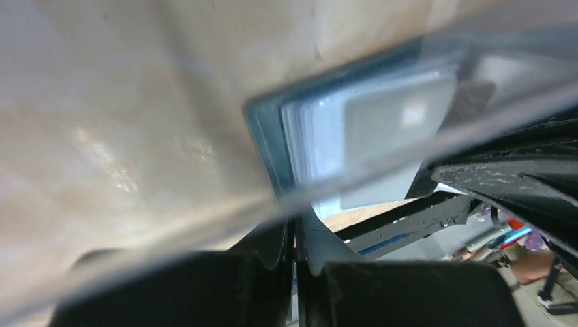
Along the camera's viewing axis, the surface at 157,70 is 8 cm out.
Checking the surface at 300,62 against the surface at 115,248, the farther from the camera turns out to be the surface at 115,248.
The distance between the lens and the surface at 94,56 is 7 cm.
Judging by eye, the surface at 91,128 is 8 cm from the camera.
